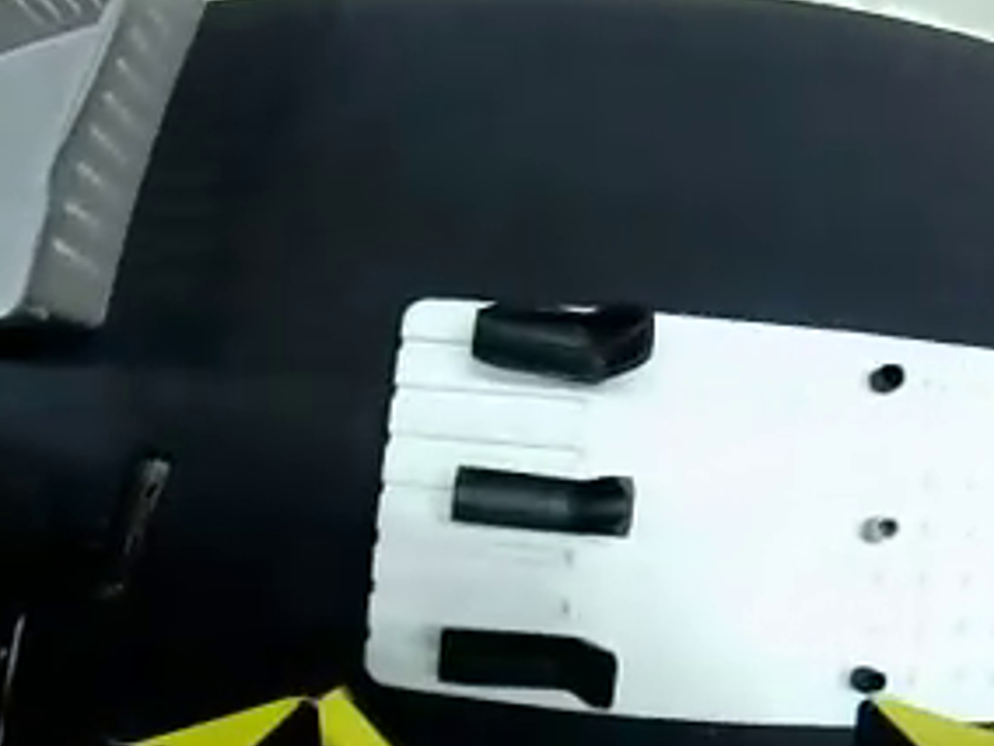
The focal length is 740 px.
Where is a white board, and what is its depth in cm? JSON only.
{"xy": [743, 597], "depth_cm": 27.8}
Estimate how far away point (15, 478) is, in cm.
29.6
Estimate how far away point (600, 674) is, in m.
0.244
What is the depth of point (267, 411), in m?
0.298
